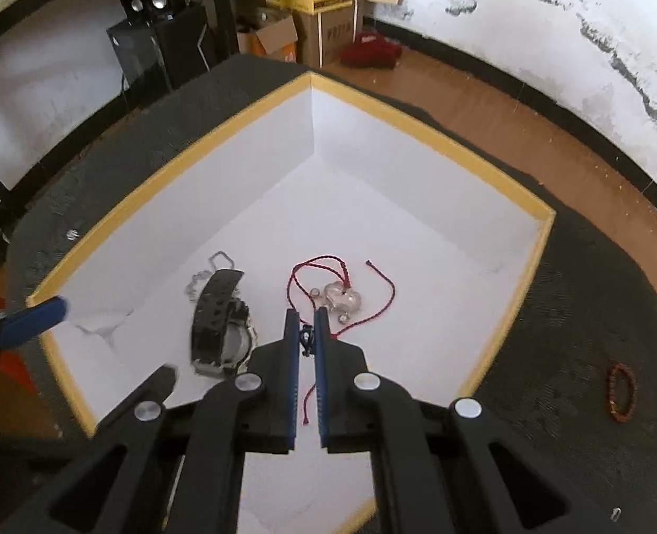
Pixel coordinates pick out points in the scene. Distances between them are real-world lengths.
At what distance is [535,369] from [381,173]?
0.802ft

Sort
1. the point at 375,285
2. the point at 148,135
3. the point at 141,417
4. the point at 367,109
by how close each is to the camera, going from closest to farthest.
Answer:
the point at 141,417, the point at 367,109, the point at 375,285, the point at 148,135

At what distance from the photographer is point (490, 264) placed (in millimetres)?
279

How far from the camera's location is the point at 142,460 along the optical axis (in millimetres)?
51

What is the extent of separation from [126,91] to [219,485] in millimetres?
1438

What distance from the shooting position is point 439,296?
28.0cm

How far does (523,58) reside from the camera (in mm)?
983

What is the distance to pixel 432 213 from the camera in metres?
0.29

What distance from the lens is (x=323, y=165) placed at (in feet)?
1.12

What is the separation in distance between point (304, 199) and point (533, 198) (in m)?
0.22

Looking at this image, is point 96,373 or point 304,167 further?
point 304,167

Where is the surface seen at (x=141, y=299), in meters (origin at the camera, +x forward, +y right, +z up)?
(0.267, -0.175, -0.034)

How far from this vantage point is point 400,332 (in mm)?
267

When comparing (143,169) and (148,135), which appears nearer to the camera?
(143,169)

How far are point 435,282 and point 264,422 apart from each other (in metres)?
0.24

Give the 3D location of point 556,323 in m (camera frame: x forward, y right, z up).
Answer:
(0.270, 0.235, -0.062)

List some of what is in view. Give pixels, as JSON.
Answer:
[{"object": "reddish bead bracelet", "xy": [621, 393]}, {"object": "dark patterned mat", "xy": [595, 317]}]

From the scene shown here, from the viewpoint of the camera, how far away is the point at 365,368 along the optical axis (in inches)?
3.60
